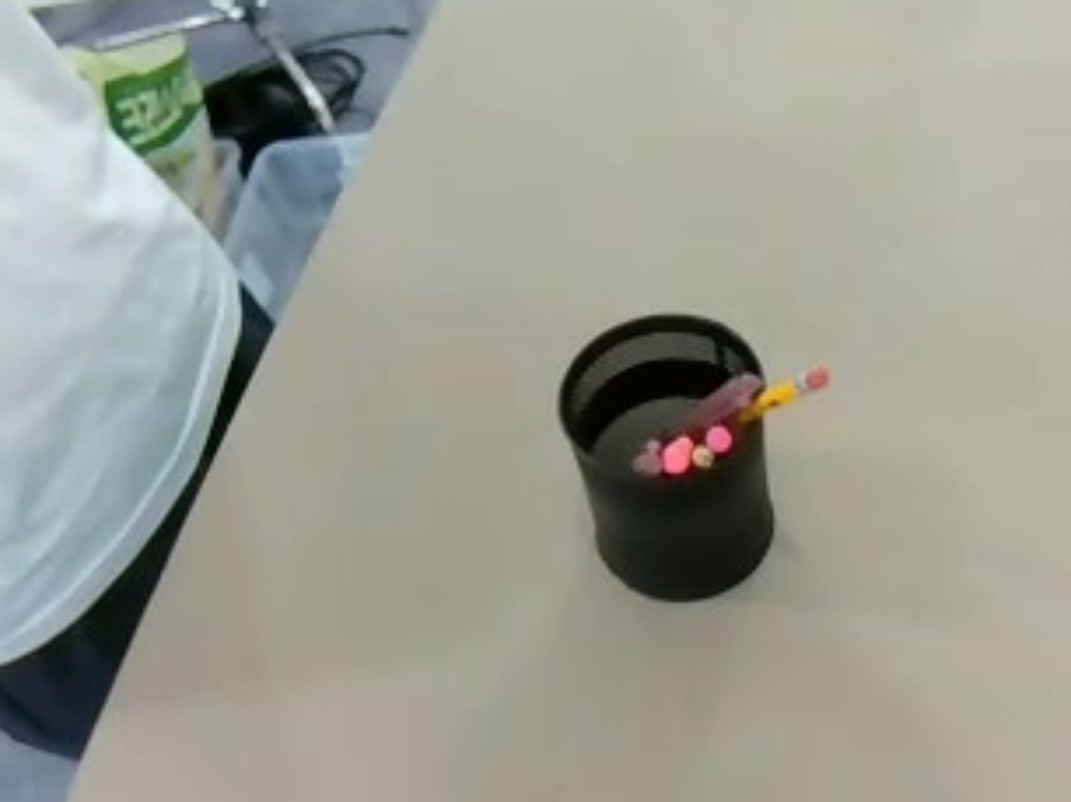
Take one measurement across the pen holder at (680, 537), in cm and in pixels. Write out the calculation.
Real span ~ 12.3 cm
Edges: (655, 316), (677, 599)
Span in pixels = sqrt((677 - 655)**2 + (599 - 316)**2) = 284 px
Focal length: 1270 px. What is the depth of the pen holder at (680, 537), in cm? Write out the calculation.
Distance from the camera = focal length * real span / span in pixels = 1270 * 12.3 / 284 = 55.0 cm
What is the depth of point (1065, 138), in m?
0.659
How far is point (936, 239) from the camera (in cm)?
63.9
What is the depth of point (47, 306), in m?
0.676
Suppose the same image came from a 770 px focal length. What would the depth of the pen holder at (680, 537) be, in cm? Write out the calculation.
Distance from the camera = focal length * real span / span in pixels = 770 * 12.3 / 284 = 33.3 cm
